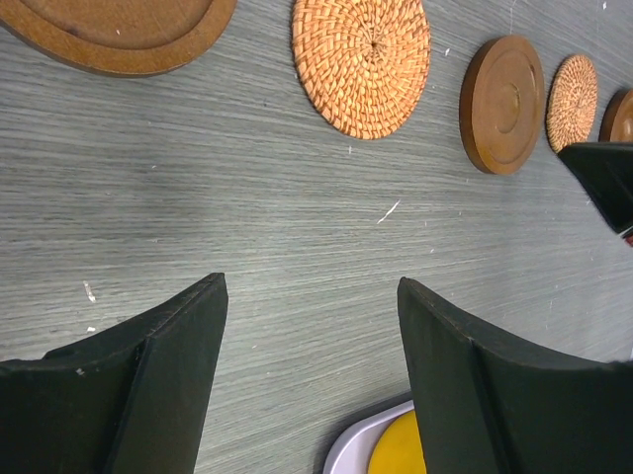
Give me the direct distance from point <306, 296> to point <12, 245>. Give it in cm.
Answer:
It comes to 14.9 cm.
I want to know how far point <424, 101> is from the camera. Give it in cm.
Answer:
Somewhere near 27.1 cm.
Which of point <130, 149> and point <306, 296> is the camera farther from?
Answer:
Point <306, 296> is farther.
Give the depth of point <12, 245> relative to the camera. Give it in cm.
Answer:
Maybe 15.2 cm.
